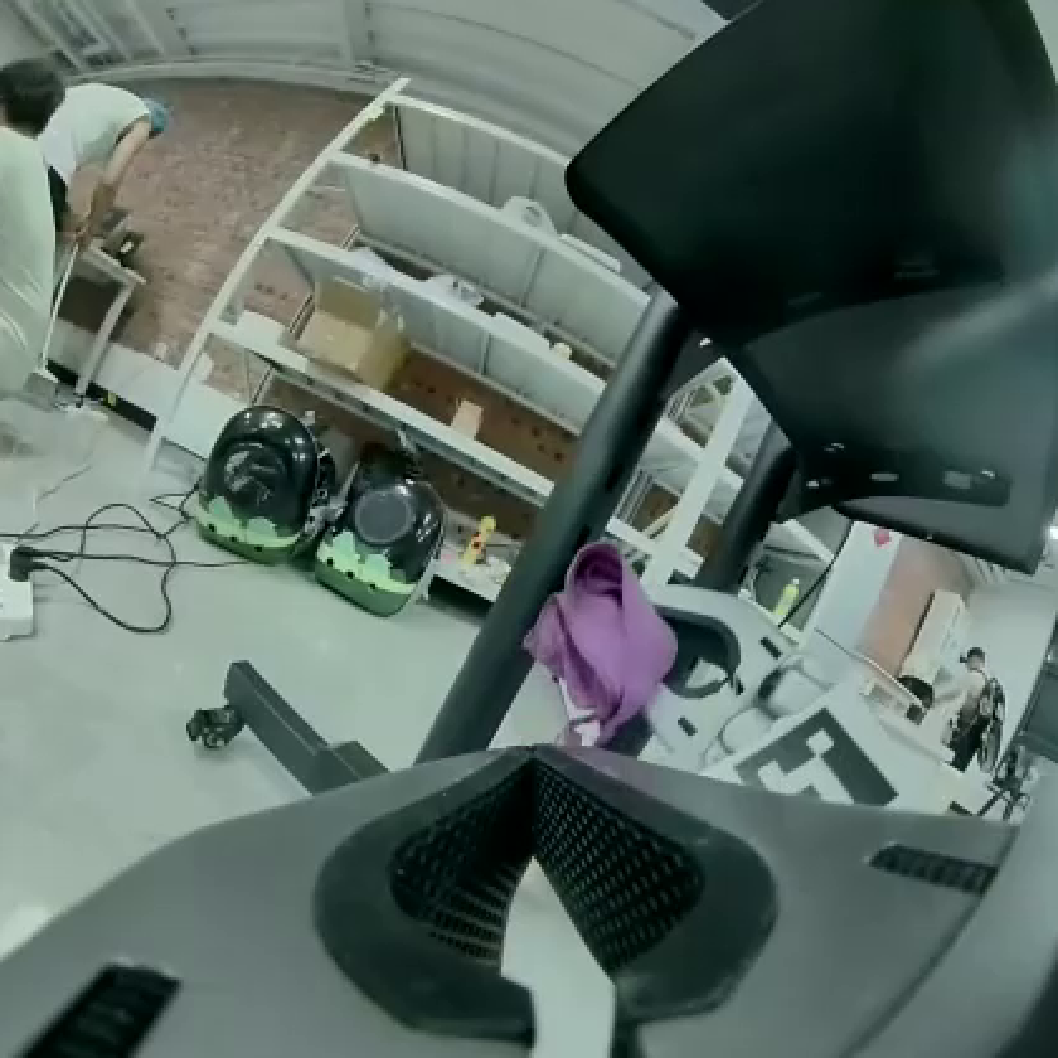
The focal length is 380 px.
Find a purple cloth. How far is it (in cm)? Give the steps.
Pixel: (603, 638)
Edges: (563, 590), (651, 697)
Size in pixels = √((651 - 563)² + (697 - 590)²) = 139 px
Real size ≈ 8.2 cm
Distance from the camera = focal length · real size / size in pixels = 380 · 8.2 / 139 = 22.4 cm
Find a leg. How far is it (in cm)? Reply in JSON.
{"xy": [620, 429], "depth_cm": 25.7}
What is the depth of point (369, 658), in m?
0.817
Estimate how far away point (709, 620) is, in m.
0.216
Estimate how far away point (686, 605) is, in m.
0.229
